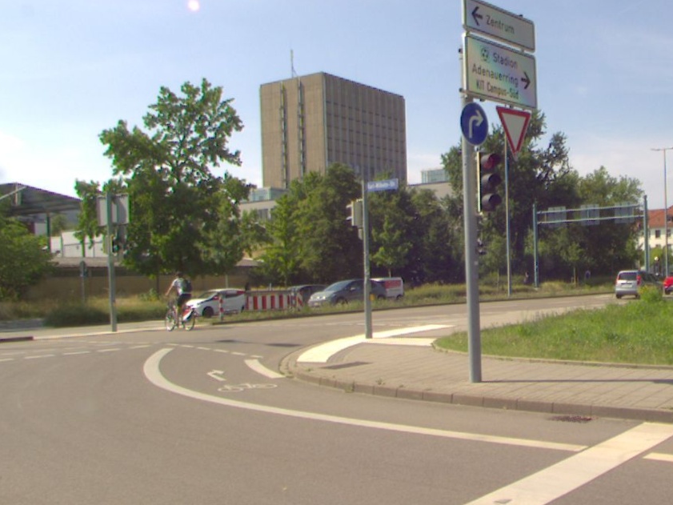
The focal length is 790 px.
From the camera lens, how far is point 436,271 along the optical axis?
7796cm

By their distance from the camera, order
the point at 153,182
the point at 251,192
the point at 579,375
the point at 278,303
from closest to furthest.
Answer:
the point at 579,375 < the point at 278,303 < the point at 153,182 < the point at 251,192

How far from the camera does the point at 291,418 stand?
375 inches

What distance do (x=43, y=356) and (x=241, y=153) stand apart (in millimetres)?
40813

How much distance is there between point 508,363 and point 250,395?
416 centimetres

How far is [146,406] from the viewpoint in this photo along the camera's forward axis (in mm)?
10777

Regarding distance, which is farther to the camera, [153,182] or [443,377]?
[153,182]

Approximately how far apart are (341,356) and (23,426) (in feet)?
22.5

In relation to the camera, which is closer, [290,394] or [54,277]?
[290,394]

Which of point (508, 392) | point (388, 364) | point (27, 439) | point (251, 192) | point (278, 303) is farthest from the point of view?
point (251, 192)

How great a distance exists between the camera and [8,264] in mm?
49269

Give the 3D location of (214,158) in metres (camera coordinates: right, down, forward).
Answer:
(-8.08, -6.12, 56.93)

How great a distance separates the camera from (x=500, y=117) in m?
11.2

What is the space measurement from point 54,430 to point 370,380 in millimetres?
4450

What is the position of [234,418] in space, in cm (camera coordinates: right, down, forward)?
(-116, 189, 961)

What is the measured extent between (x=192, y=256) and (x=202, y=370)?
128 feet

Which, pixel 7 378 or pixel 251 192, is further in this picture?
pixel 251 192

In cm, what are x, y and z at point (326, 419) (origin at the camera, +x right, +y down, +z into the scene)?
(-10, 190, 936)

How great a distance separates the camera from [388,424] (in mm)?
8823

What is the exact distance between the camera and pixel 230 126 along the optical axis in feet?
187

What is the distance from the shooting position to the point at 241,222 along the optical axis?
56.7 meters

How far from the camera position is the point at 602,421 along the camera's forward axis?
8.34m

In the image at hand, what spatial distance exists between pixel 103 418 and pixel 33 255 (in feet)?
130
